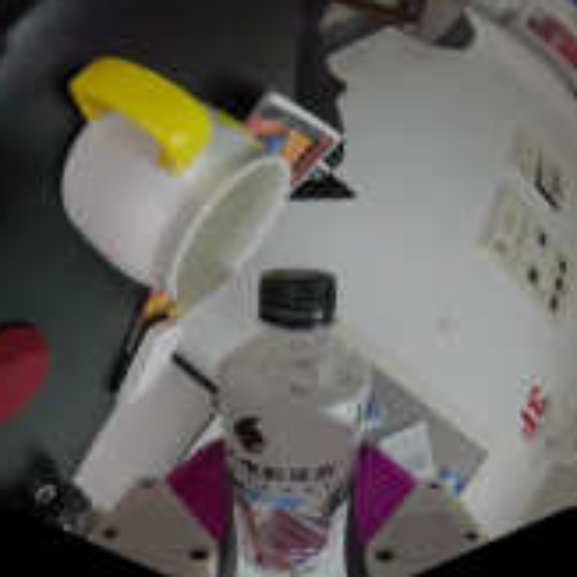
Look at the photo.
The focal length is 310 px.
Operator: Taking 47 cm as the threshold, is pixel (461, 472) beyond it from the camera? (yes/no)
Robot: Yes.
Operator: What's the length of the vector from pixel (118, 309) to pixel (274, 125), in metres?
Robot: About 0.216 m.
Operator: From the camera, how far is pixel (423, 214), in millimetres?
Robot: Its depth is about 1283 mm.
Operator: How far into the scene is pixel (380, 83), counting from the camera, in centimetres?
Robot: About 146.2 cm.
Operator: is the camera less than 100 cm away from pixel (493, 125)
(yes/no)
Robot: No.
